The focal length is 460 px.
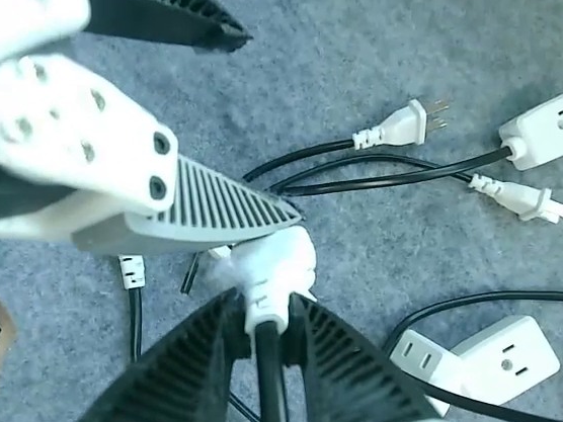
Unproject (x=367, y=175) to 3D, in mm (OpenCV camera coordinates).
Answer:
(46, -19, 244)

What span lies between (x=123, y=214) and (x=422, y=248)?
17.5 centimetres

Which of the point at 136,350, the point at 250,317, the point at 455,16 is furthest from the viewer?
the point at 455,16

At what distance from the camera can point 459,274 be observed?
0.24 metres

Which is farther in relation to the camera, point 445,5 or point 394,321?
point 445,5

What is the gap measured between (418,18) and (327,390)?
9.51 inches

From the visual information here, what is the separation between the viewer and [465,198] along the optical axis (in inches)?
9.71

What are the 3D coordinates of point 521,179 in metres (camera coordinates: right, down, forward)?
(0.135, -0.018, 0.252)

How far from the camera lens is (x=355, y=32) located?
0.851ft

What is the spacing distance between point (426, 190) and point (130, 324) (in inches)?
6.53

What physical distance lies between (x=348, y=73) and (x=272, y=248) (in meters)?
0.15

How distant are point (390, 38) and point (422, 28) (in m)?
0.02

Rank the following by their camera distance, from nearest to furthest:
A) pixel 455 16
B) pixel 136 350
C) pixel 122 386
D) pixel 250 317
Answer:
1. pixel 122 386
2. pixel 250 317
3. pixel 136 350
4. pixel 455 16

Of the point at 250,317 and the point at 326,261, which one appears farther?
the point at 326,261

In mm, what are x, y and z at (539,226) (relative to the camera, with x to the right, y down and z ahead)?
(143, 8, 248)

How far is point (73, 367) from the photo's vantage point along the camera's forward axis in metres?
0.21

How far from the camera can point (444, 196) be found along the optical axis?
0.25 m

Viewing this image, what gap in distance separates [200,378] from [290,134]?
0.17 m

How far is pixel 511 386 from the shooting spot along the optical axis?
21.2cm

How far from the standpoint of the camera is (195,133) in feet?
0.79

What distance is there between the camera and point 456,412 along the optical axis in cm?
22.6

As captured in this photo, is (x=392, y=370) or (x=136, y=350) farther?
(x=136, y=350)

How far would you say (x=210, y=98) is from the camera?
244 mm
